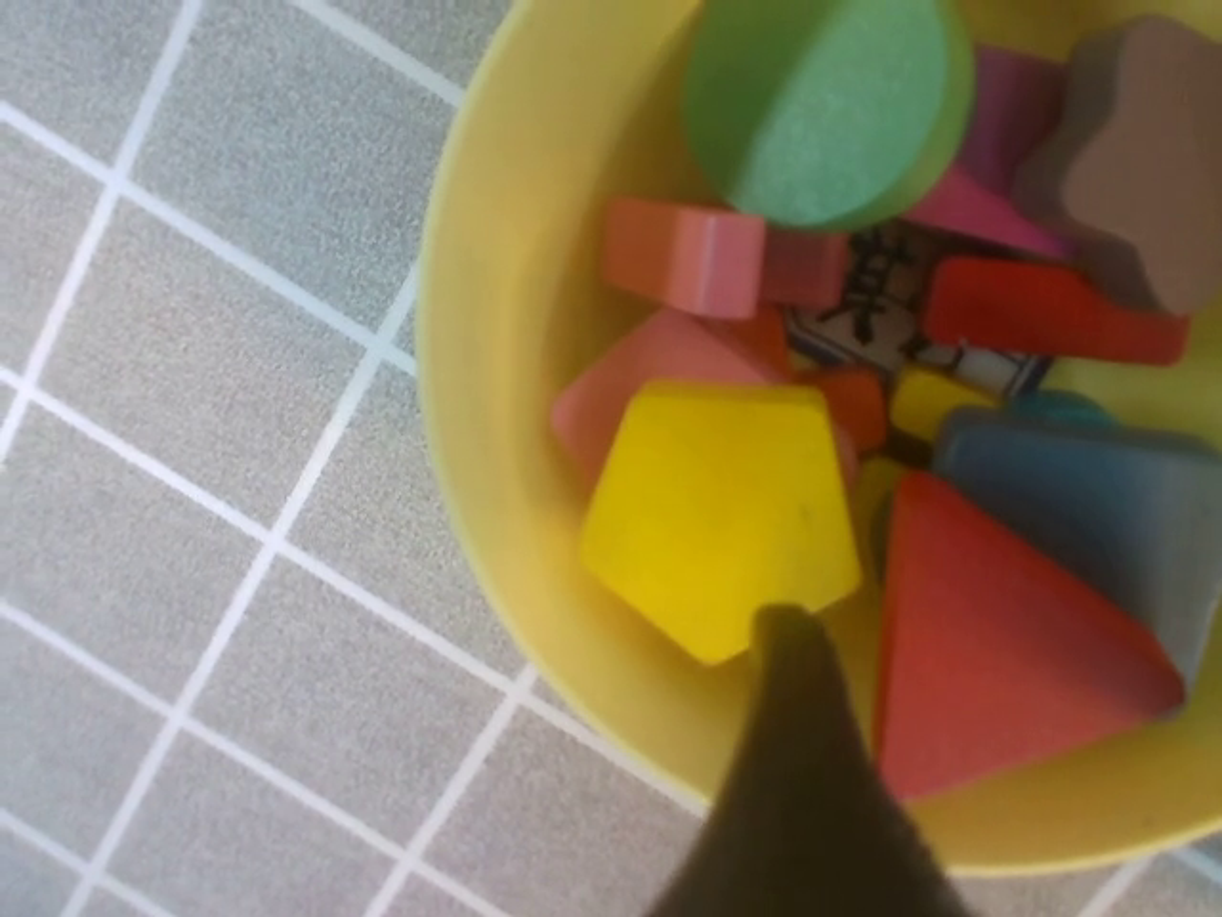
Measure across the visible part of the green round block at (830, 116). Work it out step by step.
Actual size ≈ 3.4 cm
Edge pixels: (682, 116), (969, 116)
Apparent size = 969 - 682 = 287 px
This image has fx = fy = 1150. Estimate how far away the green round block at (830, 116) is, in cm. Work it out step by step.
Depth = focal length · actual size / apparent size = 1150 · 3.4 / 287 = 13.6 cm
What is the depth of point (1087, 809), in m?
0.135
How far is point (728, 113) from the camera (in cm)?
14.1
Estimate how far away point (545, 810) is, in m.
0.197
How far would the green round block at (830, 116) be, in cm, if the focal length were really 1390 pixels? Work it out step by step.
Depth = focal length · actual size / apparent size = 1390 · 3.4 / 287 = 16.5 cm
